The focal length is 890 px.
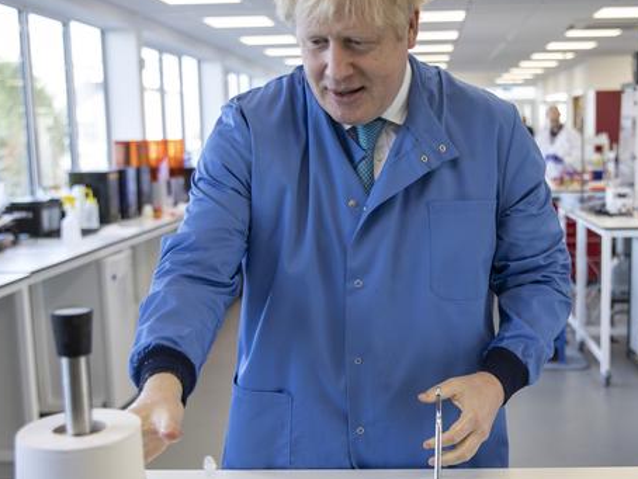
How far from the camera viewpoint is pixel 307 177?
1.50m

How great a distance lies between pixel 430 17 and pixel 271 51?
11.6ft

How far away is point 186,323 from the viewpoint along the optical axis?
1290mm

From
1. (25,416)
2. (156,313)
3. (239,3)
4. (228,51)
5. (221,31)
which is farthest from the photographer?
(228,51)

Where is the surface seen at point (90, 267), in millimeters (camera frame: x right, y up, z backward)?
(-1145, -142, -4496)

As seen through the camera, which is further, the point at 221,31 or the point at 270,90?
the point at 221,31

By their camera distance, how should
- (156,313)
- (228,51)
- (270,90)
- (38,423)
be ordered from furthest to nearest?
(228,51)
(270,90)
(156,313)
(38,423)

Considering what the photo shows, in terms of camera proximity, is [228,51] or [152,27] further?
[228,51]

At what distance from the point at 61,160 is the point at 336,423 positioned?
669 centimetres

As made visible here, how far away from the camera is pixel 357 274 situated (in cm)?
144

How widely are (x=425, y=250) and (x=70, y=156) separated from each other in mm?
6911

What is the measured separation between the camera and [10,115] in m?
6.60

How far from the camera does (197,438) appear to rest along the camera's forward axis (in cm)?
410

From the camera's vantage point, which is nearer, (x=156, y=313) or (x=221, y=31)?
(x=156, y=313)

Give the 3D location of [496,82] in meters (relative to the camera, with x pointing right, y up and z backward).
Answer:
(4.15, 3.66, -20.76)

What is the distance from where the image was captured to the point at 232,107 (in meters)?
1.54

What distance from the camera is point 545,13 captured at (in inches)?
356

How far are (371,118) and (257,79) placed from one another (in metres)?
14.2

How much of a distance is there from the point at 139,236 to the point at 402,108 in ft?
12.3

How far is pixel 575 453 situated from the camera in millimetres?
3754

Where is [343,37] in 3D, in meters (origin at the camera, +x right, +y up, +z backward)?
(0.04, 0.30, -1.33)

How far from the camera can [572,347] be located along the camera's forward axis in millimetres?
5642

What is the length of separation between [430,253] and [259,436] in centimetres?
42
